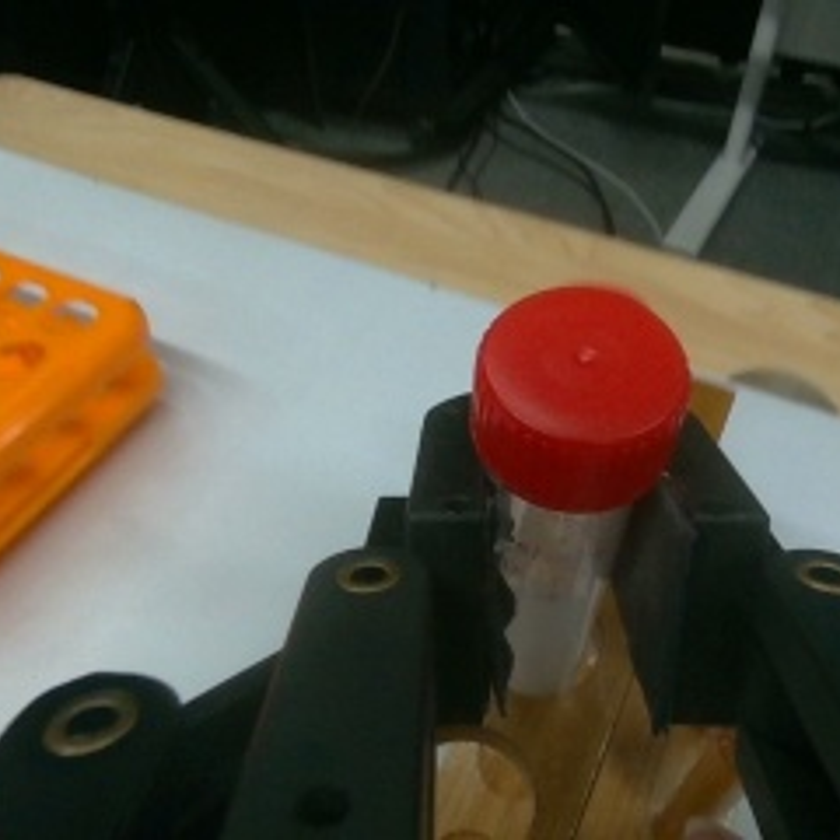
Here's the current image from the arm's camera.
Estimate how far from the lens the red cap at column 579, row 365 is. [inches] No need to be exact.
It's roughly 3 in from the lens.
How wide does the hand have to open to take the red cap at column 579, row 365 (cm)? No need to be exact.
Maybe 2 cm.
